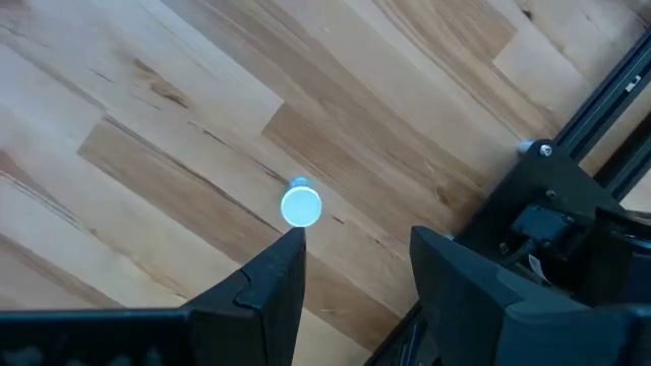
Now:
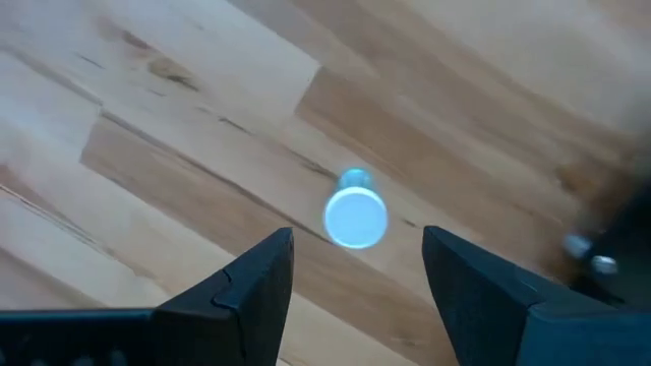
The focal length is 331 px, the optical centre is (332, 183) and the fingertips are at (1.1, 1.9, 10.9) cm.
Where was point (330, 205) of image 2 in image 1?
[284, 198]
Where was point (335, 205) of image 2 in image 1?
[288, 198]
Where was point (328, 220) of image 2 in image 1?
[282, 210]
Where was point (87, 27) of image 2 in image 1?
[103, 51]
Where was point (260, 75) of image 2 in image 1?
[239, 104]
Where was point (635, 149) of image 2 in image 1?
[483, 180]
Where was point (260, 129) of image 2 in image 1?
[234, 142]
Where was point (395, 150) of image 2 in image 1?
[331, 166]
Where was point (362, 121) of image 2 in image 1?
[309, 143]
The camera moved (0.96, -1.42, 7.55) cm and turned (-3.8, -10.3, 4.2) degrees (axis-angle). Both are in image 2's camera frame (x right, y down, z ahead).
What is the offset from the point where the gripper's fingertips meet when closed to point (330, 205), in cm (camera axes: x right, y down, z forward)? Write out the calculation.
In image 1: (284, 198)
Lens distortion: small
Without the rotation = (284, 198) rotated by (3.8, 10.3, -4.2) degrees = (344, 177)
Disparity in y = 177 - 205 = -28 px
Pixels from centre = 177 - 183 = -6 px
Depth = (focal length * move down - pixels from centre * move ahead) / disparity = (331 * (-1.42) - (-6) * 7.55) / (-28) = (-470.02 - (-45.3)) / (-28) = -424.72 / (-28) = 15.2 cm
Right of the camera = (x - centre x) * depth / focal length = (330 - 332) * 15.2 / 331 = -0.1 cm
Down from the camera = (y - centre y) * depth / focal length = (205 - 183) * 15.2 / 331 = 1.0 cm
Offset = (right, down, depth) - fingertips = (-0.1, 1.0, 15.2) - (1.1, 1.9, 10.9) = (-1.2, -0.9, 4.3) cm
Would closing now pinch that exact spot? no
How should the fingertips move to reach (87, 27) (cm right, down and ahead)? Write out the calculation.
In image 1: (103, 51)
Lens distortion: small
Without the rotation = (103, 51) rotated by (3.8, 10.3, -4.2) degrees = (169, 54)
Disparity in x = 169 - 87 = 82 px
Pixels from centre = 169 - 332 = -163 px
Depth = (focal length * move right - pixels from centre * move ahead) / disparity = (331 * 0.96 - (-163) * 7.55) / 82 = (317.76 - (-1230.65)) / 82 = 1548.41 / 82 = 18.9 cm
Right of the camera: about -14.2 cm
Down from the camera: about -9.0 cm
Offset = (right, down, depth) - fingertips = (-14.2, -9.0, 18.9) - (1.1, 1.9, 10.9) = (-15.3, -10.9, 8.0) cm
Would closing now pinch that exact spot? no
